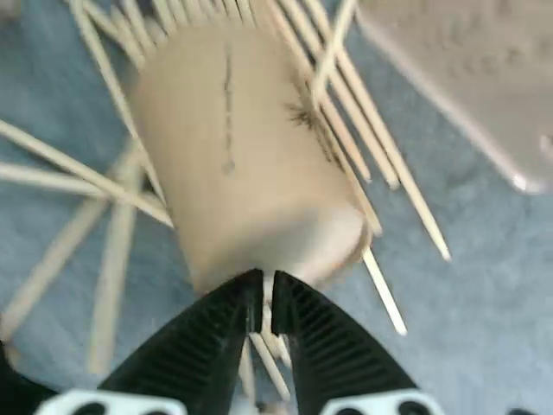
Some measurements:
The distance separating the surface at (435, 346) and the surface at (362, 359) is roughly 15.2 centimeters.
The surface at (402, 255) has a depth from the camera of 20.7 centimeters.
Depth-wise, of the surface at (480, 115) and the surface at (435, 346), the nearer is the surface at (480, 115).
distance from the surface at (78, 97) to the surface at (402, 255) is roughly 18.2 centimeters
The depth gap between the surface at (348, 366) and the farther surface at (78, 97) is 10.5 centimeters.
